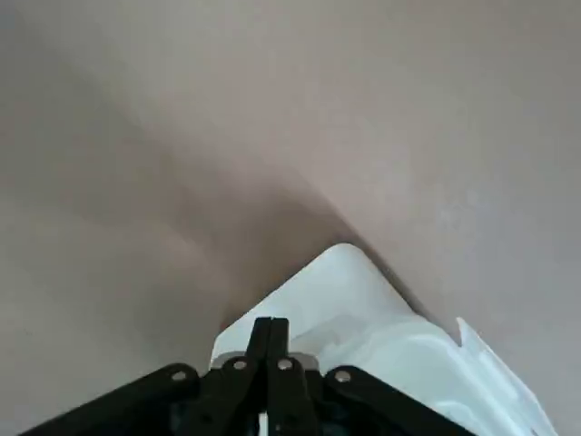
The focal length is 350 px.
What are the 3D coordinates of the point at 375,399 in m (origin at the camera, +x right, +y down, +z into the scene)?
(0.022, 0.046, 0.091)

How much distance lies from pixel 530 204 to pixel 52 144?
12.67 inches

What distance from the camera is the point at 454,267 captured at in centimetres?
26.7

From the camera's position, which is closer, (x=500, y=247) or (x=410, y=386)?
(x=410, y=386)

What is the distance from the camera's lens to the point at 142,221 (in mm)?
228

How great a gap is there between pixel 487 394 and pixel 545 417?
3.21 inches

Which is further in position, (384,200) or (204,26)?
(384,200)

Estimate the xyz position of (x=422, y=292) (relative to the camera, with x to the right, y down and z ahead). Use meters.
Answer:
(0.101, 0.054, 0.272)

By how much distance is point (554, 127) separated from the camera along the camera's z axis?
23.7 cm

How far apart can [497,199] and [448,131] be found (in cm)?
6.5

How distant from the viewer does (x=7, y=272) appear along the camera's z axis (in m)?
0.230

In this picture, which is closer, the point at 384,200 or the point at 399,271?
the point at 384,200

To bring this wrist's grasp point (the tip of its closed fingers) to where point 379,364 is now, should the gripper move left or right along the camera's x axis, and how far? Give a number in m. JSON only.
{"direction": "right", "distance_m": 0.042}

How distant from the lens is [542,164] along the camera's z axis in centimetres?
24.6

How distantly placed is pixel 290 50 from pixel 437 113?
0.101m

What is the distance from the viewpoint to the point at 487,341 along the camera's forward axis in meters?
0.297

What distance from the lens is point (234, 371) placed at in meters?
0.105

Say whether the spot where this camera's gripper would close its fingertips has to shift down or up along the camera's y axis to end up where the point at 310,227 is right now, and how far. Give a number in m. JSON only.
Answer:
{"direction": "up", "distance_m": 0.048}

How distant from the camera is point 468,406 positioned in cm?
13.8

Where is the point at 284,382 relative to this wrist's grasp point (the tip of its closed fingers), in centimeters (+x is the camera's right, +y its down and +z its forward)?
(0.6, -0.6, -5.8)

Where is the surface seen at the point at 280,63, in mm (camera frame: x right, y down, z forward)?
(-7, -93, 205)

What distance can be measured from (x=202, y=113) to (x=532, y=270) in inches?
10.72

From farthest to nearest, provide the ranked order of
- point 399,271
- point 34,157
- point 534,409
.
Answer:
1. point 399,271
2. point 34,157
3. point 534,409

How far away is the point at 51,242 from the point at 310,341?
18.1 centimetres

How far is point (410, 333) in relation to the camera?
0.142 m

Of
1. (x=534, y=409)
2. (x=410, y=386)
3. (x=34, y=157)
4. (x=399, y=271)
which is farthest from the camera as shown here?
(x=399, y=271)

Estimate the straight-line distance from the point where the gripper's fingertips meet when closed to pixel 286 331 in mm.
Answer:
22
